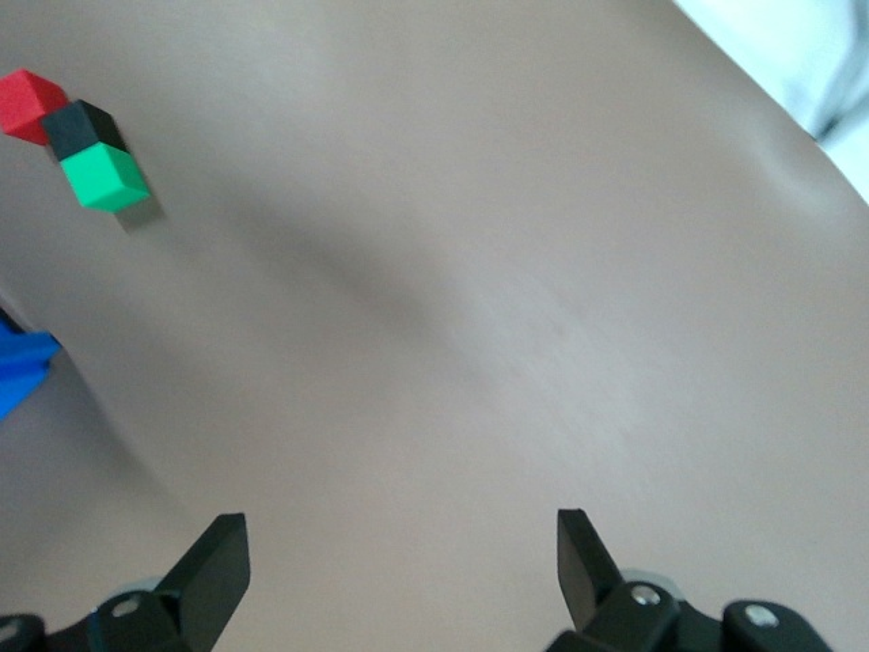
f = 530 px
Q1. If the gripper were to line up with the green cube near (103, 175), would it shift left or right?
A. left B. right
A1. A

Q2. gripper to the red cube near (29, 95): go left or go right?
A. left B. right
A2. A

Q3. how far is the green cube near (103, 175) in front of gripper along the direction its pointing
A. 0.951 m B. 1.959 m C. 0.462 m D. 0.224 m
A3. D

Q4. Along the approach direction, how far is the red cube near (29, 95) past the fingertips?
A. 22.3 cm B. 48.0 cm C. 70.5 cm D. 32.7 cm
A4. A

